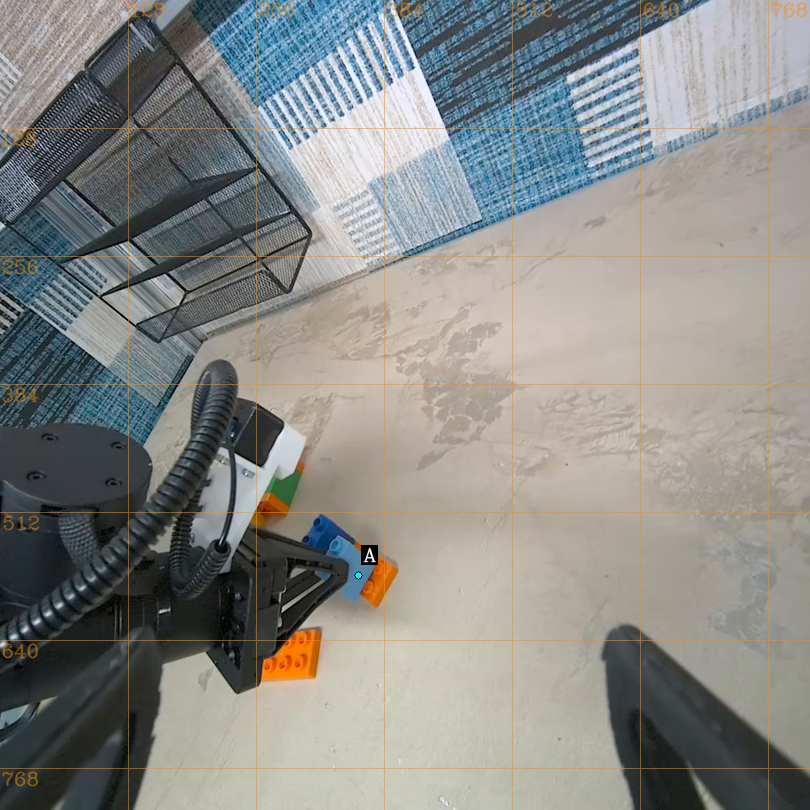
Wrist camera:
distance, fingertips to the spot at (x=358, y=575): 28.4 cm.
